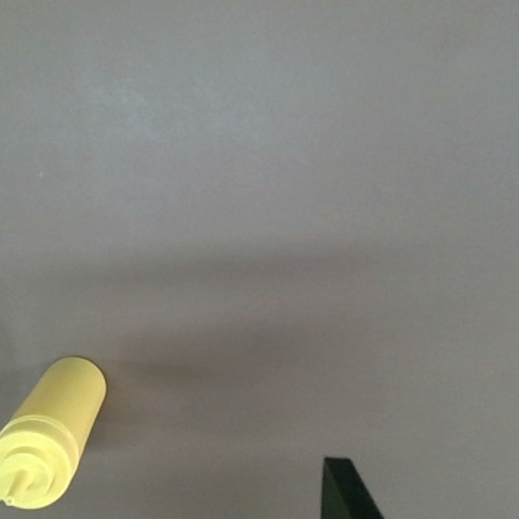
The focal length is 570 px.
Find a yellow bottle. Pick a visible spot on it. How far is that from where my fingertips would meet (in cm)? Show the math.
Where the fingertips would meet: at (161, 468), depth ≈ 16.4 cm
Yellow bottle: at (35, 454), depth ≈ 39.1 cm
Forward = object depth − fingertip depth = 39.1 − 16.4 = 22.7 cm
Right of the fingertips ≈ -10.3 cm
Down from the fingertips ≈ 7.3 cm
Distance = √(forward² + right² + down²) = √(22.7² + (-10.3)² + 7.3²) = 26.0 cm
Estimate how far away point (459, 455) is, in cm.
58.3
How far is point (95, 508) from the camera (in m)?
0.584
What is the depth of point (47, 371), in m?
0.541
